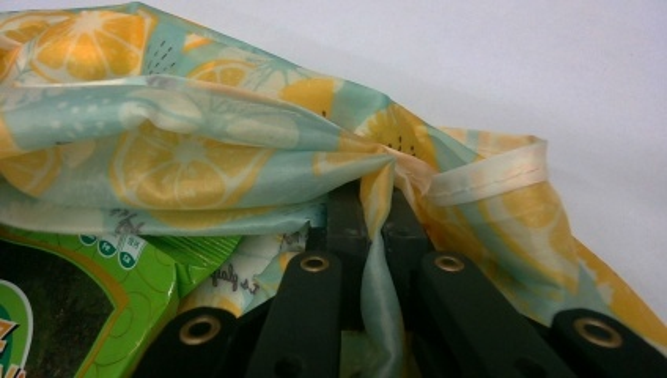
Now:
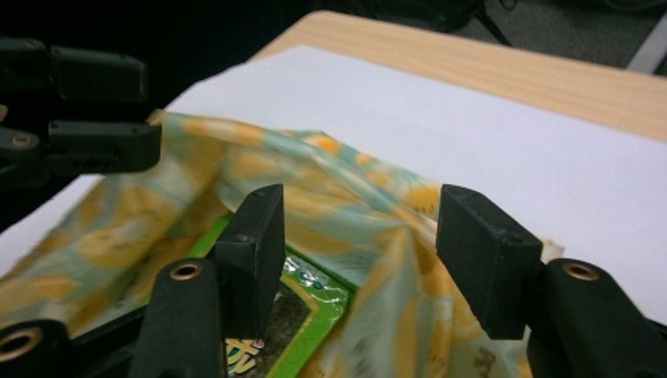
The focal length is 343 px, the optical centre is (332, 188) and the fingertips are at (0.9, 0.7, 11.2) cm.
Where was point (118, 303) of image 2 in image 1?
out of view
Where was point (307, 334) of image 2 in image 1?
[104, 356]
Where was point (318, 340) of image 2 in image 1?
[126, 362]
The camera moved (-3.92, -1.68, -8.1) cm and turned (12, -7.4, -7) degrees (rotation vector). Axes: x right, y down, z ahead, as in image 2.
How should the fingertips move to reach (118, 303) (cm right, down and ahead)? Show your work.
In image 1: out of view, so can't triangulate
Estimated depth ≈ 20.5 cm
Right of the camera = (x - centre x) * depth / focal length = (118 - 332) * 20.5 / 343 = -12.8 cm
Down from the camera = (y - centre y) * depth / focal length = (303 - 188) * 20.5 / 343 = 6.9 cm
Offset = (right, down, depth) - fingertips = (-12.8, 6.9, 20.5) - (0.9, 0.7, 11.2) = (-13.7, 6.2, 9.3) cm
Is that point where the fingertips would close? no
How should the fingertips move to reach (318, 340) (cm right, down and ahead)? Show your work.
In image 1: (126, 362)
Lens distortion: small
With the camera's turn undone = (126, 362) rotated by (-12, 7.4, 7) degrees = (136, 419)
Shift in x = 136 - 318 = -182 px
Pixels from centre = 136 - 332 = -196 px
Depth = (focal length * move right - pixels from centre * move ahead) / shift = (343 * (-3.92) - (-196) * (-8.1)) / (-182) = (-1344.56 - 1587.6) / (-182) = -2932.16 / (-182) = 16.1 cm
Right of the camera = (x - centre x) * depth / focal length = (318 - 332) * 16.1 / 343 = -0.7 cm
Down from the camera = (y - centre y) * depth / focal length = (340 - 188) * 16.1 / 343 = 7.1 cm
Offset = (right, down, depth) - fingertips = (-0.7, 7.1, 16.1) - (0.9, 0.7, 11.2) = (-1.6, 6.4, 4.9) cm
Is that point where the fingertips would close? no
